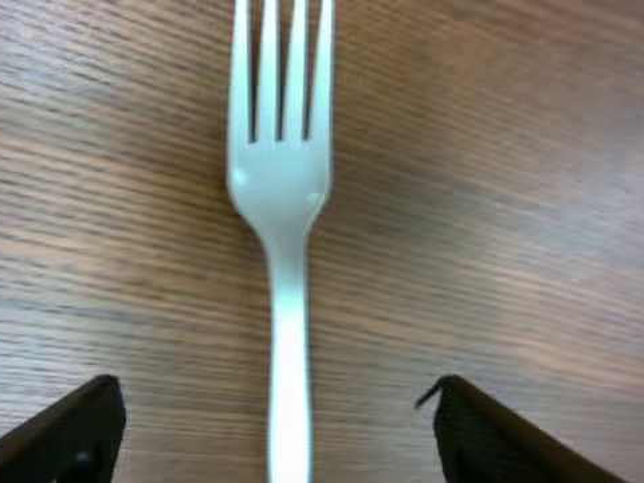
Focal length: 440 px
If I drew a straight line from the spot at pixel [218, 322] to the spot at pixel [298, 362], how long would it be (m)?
Approximately 0.028 m

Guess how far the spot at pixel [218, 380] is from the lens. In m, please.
Approximately 0.130 m

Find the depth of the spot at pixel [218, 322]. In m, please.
Approximately 0.125 m

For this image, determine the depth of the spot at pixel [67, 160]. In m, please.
Approximately 0.102 m

